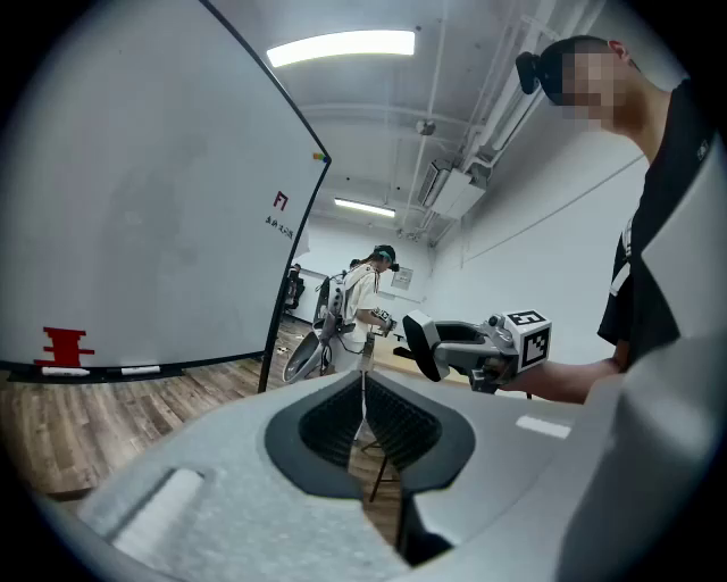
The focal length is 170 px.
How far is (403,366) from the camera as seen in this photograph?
4.145 ft

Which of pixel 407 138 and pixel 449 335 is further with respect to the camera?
pixel 407 138

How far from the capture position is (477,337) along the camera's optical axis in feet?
0.813

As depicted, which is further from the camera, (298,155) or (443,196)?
(443,196)

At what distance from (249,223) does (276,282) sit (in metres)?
0.248

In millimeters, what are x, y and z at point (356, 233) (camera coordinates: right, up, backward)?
(-223, 1530, -4540)

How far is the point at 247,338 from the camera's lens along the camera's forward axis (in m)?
0.544

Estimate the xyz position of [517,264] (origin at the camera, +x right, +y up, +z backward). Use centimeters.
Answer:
(143.6, 23.9, -128.9)

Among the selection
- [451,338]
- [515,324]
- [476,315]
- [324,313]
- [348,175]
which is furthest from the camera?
[348,175]

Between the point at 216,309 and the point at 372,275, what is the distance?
1012 mm

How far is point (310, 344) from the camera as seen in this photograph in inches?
47.26

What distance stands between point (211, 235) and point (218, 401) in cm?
151.8

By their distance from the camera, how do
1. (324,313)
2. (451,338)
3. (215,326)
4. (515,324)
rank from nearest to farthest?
(515,324) → (451,338) → (215,326) → (324,313)

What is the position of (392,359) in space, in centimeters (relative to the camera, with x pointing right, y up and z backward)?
(23.8, -59.5, -138.4)

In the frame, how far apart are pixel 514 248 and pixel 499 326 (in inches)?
70.05

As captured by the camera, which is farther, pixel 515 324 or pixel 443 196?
pixel 443 196

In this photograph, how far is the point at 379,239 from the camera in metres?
4.485

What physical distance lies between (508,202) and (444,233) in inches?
88.12

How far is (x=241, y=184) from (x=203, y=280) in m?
0.289

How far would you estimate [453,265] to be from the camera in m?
2.959

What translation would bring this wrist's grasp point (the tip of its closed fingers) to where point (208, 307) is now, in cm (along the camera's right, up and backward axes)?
(-45.5, 0.2, -28.2)

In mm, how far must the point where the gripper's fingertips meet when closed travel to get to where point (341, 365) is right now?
1208

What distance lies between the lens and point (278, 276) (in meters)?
0.631

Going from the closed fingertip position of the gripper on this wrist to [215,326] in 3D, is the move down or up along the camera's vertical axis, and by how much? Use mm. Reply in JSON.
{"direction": "down", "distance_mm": 60}

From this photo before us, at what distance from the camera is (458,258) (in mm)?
2821

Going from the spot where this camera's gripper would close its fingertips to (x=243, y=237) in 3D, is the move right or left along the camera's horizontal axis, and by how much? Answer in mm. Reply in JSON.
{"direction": "left", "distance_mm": 375}

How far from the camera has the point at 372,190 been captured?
334.0 cm
